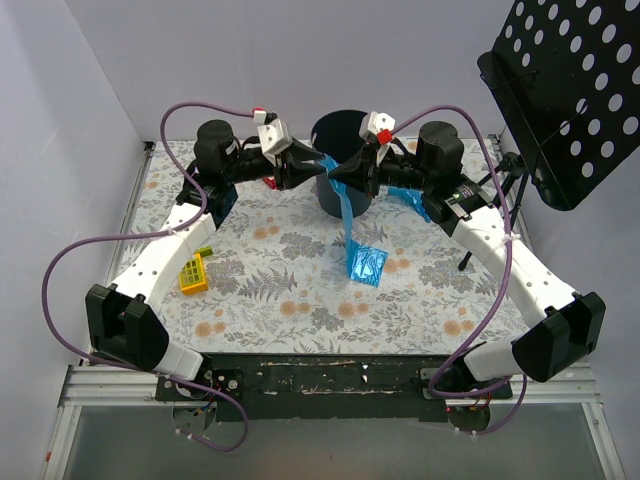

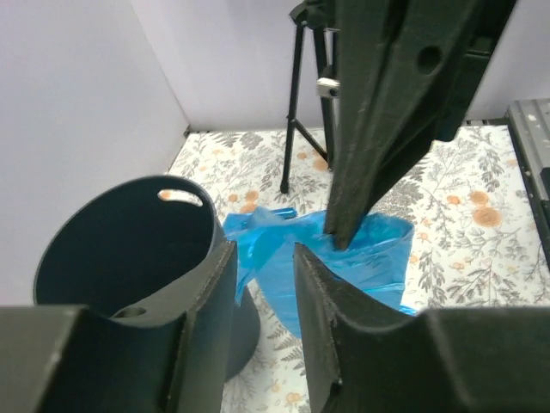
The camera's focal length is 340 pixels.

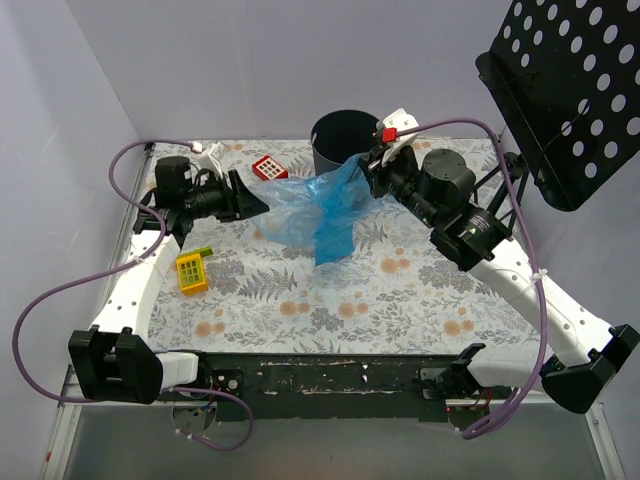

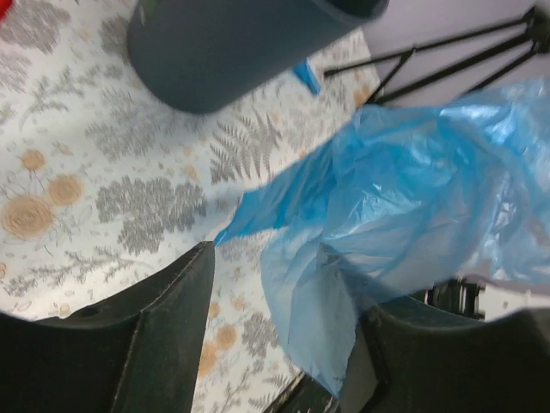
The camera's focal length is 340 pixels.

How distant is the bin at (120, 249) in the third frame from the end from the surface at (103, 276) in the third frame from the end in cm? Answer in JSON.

{"result_cm": 3.9}

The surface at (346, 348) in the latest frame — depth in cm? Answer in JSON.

{"result_cm": 8.8}

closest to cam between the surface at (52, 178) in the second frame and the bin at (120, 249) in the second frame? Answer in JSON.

{"result": "bin at (120, 249) in the second frame"}

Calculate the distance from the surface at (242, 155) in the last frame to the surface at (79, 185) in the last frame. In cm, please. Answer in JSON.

{"result_cm": 21.7}

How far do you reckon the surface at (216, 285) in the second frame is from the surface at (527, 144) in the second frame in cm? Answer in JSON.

{"result_cm": 72.4}

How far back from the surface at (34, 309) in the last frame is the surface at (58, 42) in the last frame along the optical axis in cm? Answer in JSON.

{"result_cm": 4.8}

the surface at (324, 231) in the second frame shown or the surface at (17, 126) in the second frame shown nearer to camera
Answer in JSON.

{"result": "surface at (324, 231) in the second frame shown"}

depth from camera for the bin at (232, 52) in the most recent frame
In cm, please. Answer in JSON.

{"result_cm": 30.7}

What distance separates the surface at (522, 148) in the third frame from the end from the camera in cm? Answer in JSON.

{"result_cm": 60.8}

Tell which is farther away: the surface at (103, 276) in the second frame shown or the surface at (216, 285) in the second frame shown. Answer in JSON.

{"result": "surface at (103, 276) in the second frame shown"}

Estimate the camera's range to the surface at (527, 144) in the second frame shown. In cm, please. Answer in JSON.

{"result_cm": 61.0}

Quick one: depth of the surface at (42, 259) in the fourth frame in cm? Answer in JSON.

{"result_cm": 31.4}

